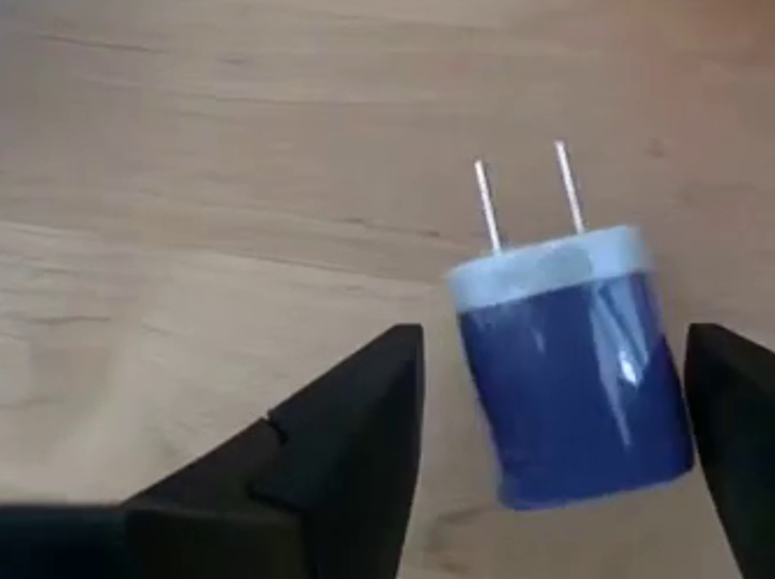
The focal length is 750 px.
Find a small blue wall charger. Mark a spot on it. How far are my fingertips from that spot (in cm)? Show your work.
Where the fingertips would meet: at (553, 351), depth ~ 10.9 cm
Small blue wall charger: at (566, 361), depth ~ 10.2 cm
Ahead = object depth - fingertip depth = 10.2 - 10.9 = -0.7 cm
Right of the fingertips ~ 0.1 cm
Down from the fingertips ~ 0.0 cm
Total distance = sqrt(ahead**2 + right**2 + down**2) = sqrt((-0.7)**2 + 0.1**2 + 0.0**2) = 0.7 cm
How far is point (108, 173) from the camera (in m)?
0.142
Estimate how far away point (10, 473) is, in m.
0.134
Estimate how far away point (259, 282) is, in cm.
13.6
